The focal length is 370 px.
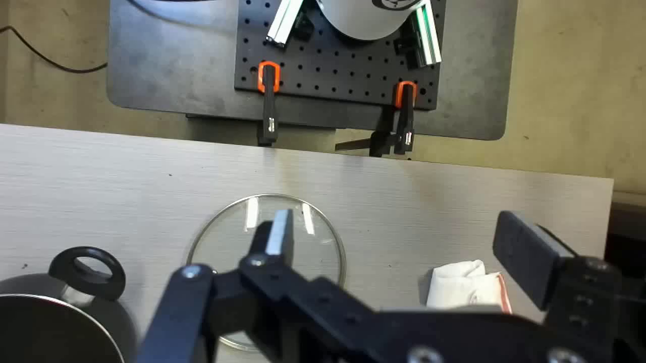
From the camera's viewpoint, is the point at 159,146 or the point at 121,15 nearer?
the point at 121,15

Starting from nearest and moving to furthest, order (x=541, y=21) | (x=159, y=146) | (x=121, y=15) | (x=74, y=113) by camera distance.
(x=121, y=15) < (x=159, y=146) < (x=74, y=113) < (x=541, y=21)

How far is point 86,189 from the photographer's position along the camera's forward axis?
0.529 meters

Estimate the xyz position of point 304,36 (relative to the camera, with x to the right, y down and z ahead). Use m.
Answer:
(-0.025, -0.205, 0.517)

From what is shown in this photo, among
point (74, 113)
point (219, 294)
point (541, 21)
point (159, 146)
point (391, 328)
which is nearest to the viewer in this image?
point (391, 328)

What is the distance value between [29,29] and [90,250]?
4.149ft

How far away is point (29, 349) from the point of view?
1.428ft

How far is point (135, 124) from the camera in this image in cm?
134.5

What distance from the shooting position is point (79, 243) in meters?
0.532

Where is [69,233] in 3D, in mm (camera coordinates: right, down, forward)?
(-359, 73, 528)

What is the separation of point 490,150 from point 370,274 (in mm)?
1256

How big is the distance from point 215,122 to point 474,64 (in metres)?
1.017

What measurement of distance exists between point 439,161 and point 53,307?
4.748ft

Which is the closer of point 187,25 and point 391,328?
point 391,328

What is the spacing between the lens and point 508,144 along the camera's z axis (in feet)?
5.488

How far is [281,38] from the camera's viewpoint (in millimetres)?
497

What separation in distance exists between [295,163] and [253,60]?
0.551 feet

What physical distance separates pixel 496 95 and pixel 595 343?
600 millimetres

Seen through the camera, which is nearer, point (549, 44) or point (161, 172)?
point (161, 172)

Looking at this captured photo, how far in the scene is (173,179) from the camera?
553 mm

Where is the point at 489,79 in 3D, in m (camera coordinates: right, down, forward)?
(0.270, -0.167, 0.600)

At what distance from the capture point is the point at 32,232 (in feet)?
1.698

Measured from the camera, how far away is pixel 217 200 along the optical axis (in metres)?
0.569
